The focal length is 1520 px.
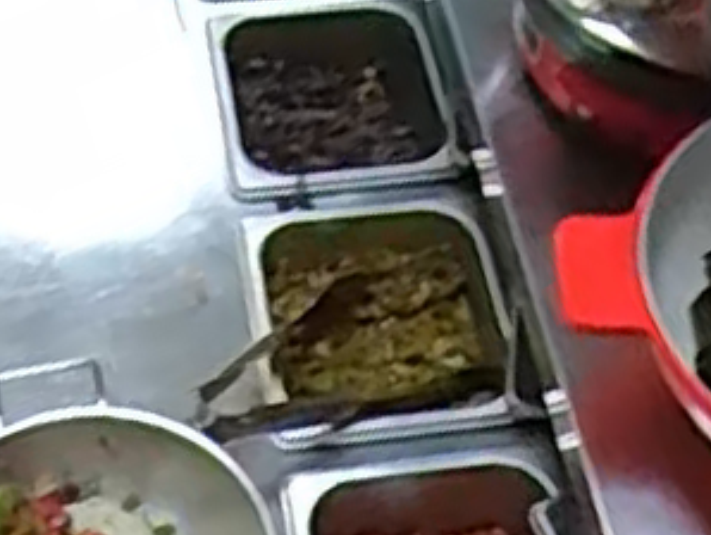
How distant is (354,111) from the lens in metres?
1.090

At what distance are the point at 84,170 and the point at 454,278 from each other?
55.5cm

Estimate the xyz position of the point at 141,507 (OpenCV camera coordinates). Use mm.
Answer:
(-112, 126, 789)

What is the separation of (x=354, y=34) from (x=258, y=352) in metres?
0.315

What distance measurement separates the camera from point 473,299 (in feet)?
3.163

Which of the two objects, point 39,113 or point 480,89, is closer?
point 480,89

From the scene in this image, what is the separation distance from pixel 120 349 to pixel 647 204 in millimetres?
374

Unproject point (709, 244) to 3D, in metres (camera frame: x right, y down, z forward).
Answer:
(0.152, -0.010, 0.656)

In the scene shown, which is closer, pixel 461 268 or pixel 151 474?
pixel 151 474

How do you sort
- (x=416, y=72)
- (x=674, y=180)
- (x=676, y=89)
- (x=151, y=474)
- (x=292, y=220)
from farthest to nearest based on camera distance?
(x=416, y=72) > (x=292, y=220) > (x=151, y=474) > (x=676, y=89) > (x=674, y=180)

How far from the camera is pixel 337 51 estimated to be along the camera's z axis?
1.083 metres

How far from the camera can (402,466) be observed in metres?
0.862

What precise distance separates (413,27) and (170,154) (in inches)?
17.60

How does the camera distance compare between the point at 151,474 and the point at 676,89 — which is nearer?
the point at 676,89

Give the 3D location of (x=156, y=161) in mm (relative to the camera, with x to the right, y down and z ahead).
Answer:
(-190, -101, 1446)

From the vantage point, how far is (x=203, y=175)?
1.487m

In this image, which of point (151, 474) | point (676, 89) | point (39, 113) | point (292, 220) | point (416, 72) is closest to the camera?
point (676, 89)

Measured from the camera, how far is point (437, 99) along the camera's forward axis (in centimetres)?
103.9

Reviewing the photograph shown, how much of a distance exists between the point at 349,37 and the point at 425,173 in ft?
0.530

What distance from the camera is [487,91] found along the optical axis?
2.747 ft

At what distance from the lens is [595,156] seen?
74.8 cm

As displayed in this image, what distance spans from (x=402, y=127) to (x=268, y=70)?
106 mm

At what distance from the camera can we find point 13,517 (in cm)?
77.6
